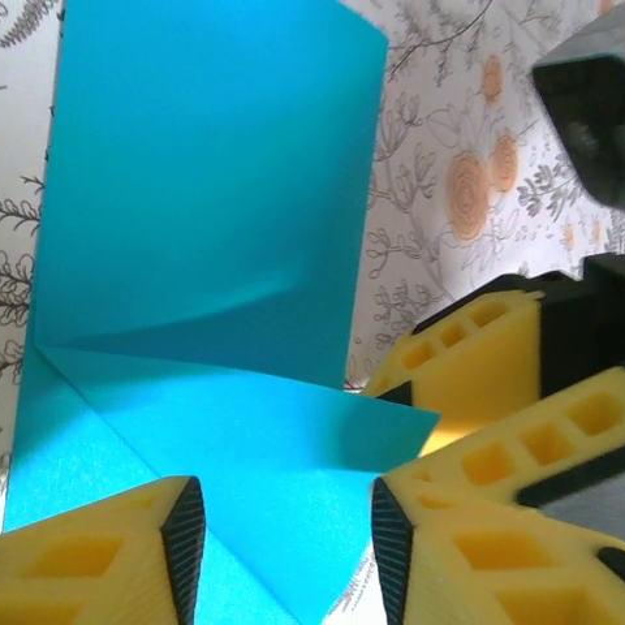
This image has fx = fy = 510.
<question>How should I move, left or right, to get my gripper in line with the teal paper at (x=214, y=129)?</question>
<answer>left</answer>
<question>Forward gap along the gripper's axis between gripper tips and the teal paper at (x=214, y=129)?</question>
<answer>about 0.065 meters</answer>
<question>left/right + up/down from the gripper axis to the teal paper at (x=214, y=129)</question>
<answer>left by 0.019 meters / up by 0.058 meters</answer>
